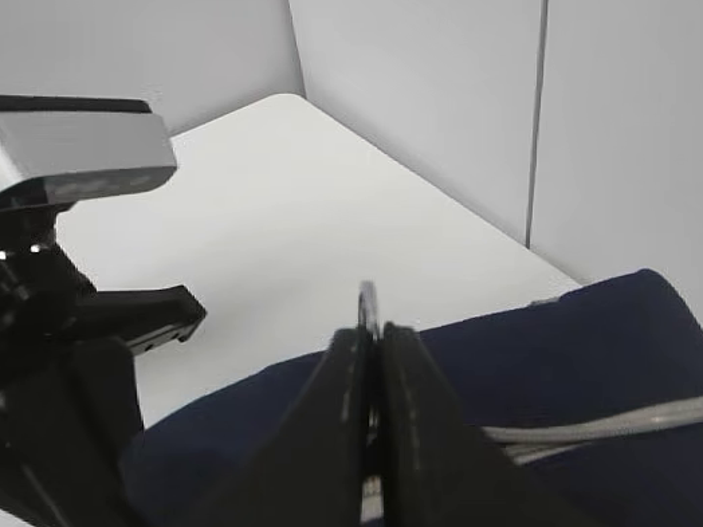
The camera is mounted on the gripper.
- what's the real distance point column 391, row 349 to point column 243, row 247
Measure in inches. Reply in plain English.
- Going straight from point column 391, row 349 to point column 243, row 247 covers 21.1 inches.
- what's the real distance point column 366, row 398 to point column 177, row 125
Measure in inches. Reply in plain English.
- Going straight from point column 366, row 398 to point column 177, row 125 covers 30.3 inches.
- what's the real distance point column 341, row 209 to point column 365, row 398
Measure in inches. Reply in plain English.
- Going straight from point column 341, row 209 to point column 365, row 398 covers 22.0 inches.
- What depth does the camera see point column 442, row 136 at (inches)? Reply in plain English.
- From the viewpoint of this photo, point column 442, row 136 is 23.7 inches away.
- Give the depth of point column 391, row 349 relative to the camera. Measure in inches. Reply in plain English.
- Along the camera's viewing axis, point column 391, row 349 is 4.1 inches out.
